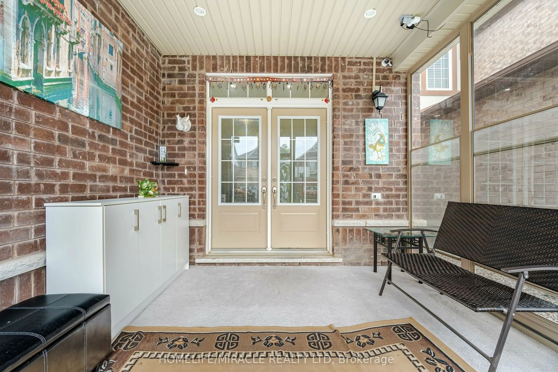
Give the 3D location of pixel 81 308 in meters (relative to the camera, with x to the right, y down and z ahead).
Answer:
(-1.15, 0.71, 1.28)

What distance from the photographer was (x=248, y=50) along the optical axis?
126 inches

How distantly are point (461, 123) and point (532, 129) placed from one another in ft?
2.25

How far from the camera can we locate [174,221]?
2.66 metres

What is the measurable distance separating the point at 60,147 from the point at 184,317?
1.71 metres

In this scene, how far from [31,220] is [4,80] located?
887mm

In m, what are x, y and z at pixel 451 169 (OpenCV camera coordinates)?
(2.00, -0.19, 2.62)

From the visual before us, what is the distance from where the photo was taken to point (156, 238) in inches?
88.0

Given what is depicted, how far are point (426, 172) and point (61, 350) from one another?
3785 mm

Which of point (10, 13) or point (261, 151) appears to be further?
point (261, 151)

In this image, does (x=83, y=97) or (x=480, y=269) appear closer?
(x=83, y=97)

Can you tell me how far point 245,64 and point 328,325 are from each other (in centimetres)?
346

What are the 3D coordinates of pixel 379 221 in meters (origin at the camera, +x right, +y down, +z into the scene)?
(1.51, 0.53, 3.37)

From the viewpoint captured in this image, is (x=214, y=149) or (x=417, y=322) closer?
(x=417, y=322)

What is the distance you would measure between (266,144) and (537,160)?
112 inches

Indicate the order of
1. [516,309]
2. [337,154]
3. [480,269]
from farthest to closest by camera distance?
[337,154] > [480,269] > [516,309]

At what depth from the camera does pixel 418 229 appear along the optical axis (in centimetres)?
238

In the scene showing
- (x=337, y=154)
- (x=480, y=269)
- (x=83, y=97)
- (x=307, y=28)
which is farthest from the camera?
(x=337, y=154)

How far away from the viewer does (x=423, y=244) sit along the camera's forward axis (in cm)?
277

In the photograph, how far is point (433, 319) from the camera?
194 centimetres

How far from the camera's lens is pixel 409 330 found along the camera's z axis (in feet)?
5.86

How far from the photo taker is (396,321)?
189 centimetres

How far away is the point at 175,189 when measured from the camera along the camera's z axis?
10.8 ft
